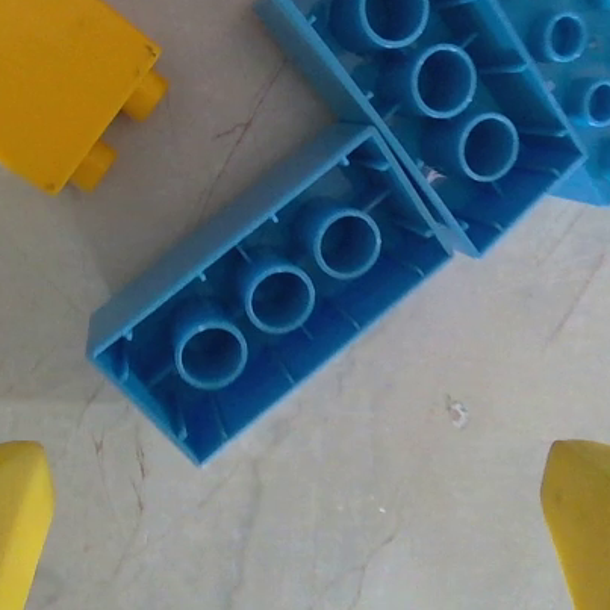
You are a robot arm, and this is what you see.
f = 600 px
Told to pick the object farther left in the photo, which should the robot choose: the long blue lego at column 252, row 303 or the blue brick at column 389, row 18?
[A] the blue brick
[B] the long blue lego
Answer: [B] the long blue lego
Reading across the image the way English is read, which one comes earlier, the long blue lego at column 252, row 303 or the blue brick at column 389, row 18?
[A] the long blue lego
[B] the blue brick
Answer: [A] the long blue lego
